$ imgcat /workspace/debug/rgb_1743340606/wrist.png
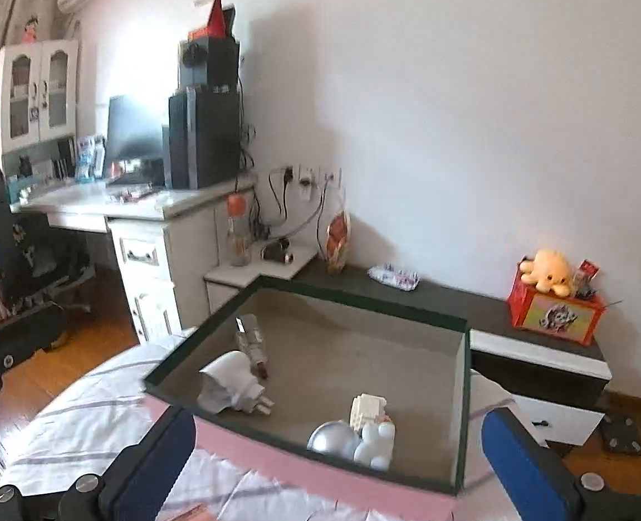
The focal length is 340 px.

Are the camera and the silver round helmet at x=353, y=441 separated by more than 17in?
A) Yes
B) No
B
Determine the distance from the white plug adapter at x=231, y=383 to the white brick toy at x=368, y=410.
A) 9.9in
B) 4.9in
B
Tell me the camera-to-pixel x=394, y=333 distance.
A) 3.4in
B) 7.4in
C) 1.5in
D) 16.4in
D
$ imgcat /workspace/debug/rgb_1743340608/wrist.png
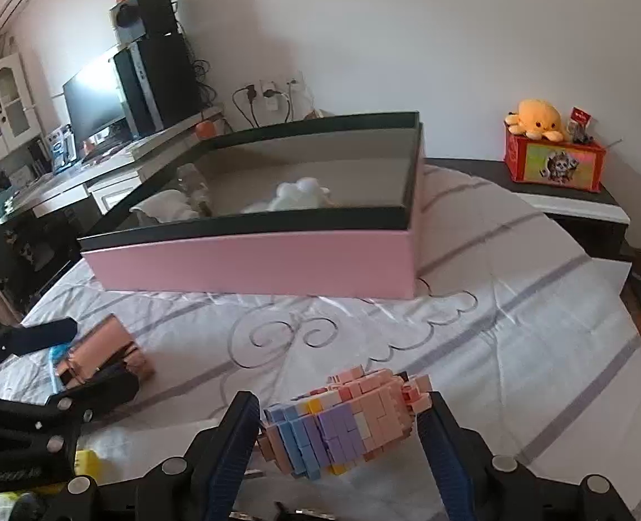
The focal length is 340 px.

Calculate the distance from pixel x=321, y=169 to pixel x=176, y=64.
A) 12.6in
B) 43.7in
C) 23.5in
B
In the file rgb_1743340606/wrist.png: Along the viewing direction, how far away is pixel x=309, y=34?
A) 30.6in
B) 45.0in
B
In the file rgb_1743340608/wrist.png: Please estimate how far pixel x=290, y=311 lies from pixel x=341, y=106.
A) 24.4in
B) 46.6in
B
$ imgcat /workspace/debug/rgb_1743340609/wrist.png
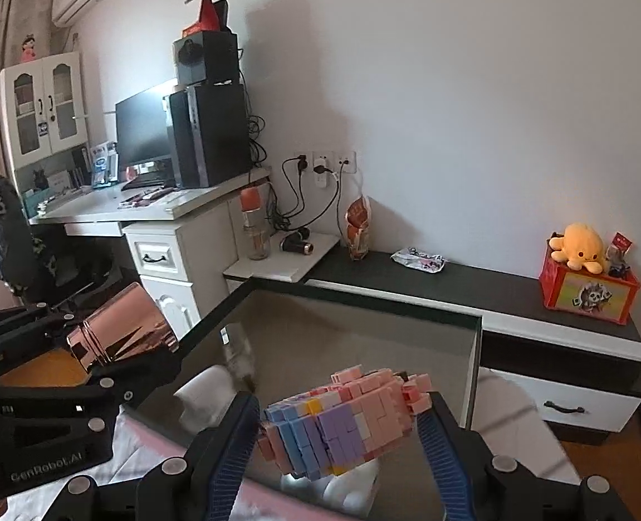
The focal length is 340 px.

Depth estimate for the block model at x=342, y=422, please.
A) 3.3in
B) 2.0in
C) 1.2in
A
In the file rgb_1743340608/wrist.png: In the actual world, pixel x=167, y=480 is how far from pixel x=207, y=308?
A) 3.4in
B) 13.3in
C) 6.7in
C
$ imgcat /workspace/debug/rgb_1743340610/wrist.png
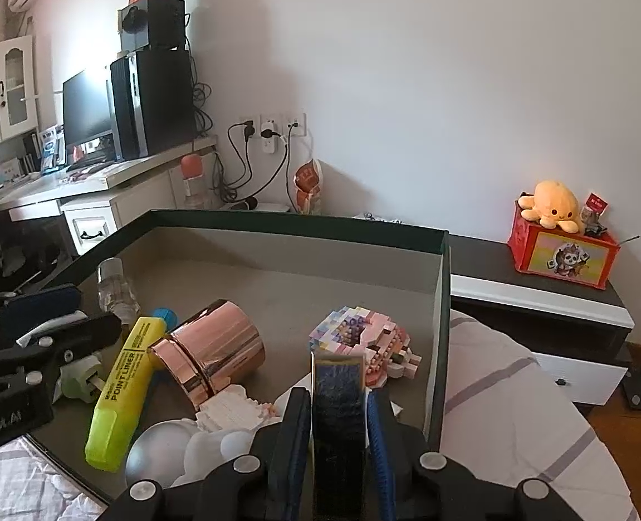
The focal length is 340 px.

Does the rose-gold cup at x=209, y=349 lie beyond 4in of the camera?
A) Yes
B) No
A
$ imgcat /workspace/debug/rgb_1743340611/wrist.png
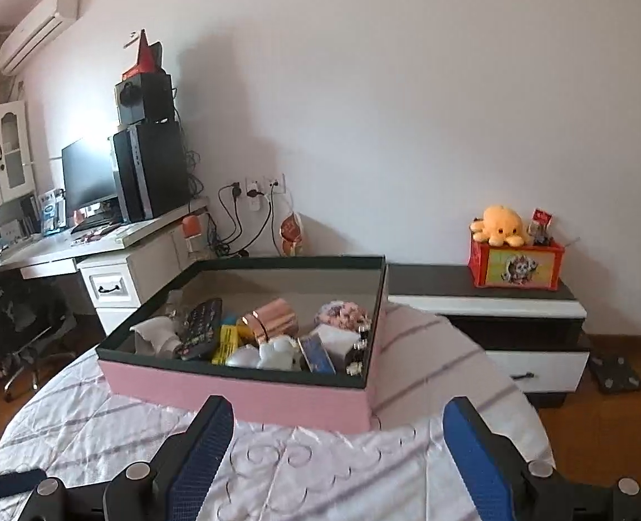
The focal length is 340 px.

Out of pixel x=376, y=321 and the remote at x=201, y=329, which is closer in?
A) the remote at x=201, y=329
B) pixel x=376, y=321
B
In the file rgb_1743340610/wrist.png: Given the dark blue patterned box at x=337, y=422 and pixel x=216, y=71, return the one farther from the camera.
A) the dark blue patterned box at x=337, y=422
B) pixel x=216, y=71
B
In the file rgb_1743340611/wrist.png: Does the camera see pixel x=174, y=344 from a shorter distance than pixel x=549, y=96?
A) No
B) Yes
B
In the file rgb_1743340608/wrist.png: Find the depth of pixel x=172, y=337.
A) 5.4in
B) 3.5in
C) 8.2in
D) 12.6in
C
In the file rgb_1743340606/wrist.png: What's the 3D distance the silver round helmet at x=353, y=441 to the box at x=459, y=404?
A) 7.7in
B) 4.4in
B
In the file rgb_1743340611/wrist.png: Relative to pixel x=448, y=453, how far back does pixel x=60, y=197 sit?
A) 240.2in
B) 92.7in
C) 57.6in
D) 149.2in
C
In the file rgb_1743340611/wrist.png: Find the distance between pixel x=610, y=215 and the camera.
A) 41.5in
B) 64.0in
A
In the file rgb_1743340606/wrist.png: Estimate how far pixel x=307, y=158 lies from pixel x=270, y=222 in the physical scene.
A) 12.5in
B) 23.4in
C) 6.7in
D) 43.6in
A
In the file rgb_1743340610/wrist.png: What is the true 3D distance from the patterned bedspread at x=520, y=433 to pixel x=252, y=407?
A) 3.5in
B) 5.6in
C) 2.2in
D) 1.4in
B
